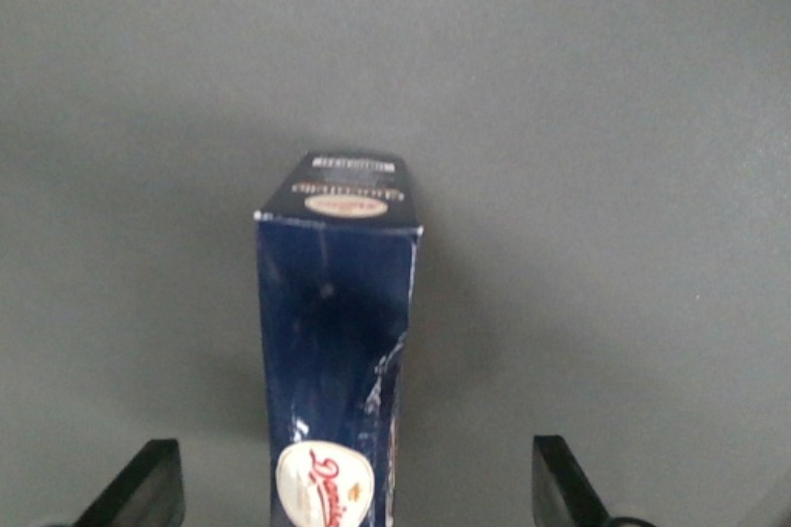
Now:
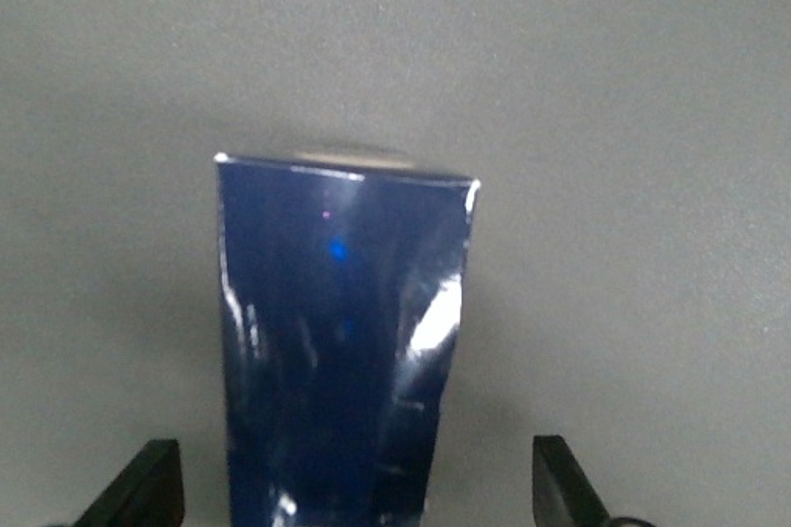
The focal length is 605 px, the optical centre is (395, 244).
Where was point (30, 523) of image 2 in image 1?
[203, 435]
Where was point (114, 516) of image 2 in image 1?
on the gripper
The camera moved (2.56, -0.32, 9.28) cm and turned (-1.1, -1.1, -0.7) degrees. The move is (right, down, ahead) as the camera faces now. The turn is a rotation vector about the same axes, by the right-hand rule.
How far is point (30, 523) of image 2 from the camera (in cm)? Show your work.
Match in image 1: (203, 435)
Lens distortion: small
Without the rotation = (203, 435) rotated by (1.1, 1.1, 0.7) degrees = (215, 419)
Shift in x = 215 - 30 = 185 px
Pixels from centre = 215 - 395 = -180 px
Depth = (focal length × move right - pixels from centre × move ahead) / shift = (605 × 2.56 - (-180) × 9.28) / 185 = (1548.8 - (-1670.4)) / 185 = 3219.2 / 185 = 17.4 cm
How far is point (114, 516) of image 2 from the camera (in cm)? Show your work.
Match in image 1: it moves with the camera, so can't triangulate
Depth by eye ≈ 11.6 cm
